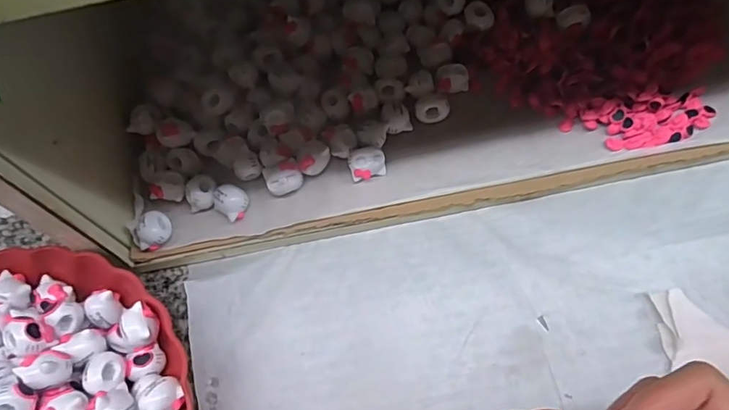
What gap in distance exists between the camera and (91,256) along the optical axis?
331 millimetres

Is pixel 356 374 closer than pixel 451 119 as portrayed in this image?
Yes

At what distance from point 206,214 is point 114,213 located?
6.0cm

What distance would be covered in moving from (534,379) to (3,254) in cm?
35.9

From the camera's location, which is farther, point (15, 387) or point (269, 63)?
point (269, 63)

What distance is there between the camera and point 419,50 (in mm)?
416

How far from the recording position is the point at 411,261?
346 millimetres

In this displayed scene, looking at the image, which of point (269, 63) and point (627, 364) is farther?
point (269, 63)

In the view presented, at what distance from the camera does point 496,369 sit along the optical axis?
0.300 meters

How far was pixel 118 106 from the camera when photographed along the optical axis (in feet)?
1.242

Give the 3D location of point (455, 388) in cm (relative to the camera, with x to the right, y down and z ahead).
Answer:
(5.6, 11.3, 29.8)

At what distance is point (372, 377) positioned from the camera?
308 mm

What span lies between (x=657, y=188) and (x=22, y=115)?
40.2cm

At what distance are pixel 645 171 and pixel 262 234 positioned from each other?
27.1 cm

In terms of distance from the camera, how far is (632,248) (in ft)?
1.063

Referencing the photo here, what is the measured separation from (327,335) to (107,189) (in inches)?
7.09

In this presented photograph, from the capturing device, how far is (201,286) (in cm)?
34.3

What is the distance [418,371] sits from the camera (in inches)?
12.04

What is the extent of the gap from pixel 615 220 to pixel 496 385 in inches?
5.55

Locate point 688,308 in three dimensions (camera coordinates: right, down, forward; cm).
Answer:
(20.1, 6.4, 29.9)

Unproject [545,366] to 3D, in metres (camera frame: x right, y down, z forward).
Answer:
(0.111, 0.099, 0.296)
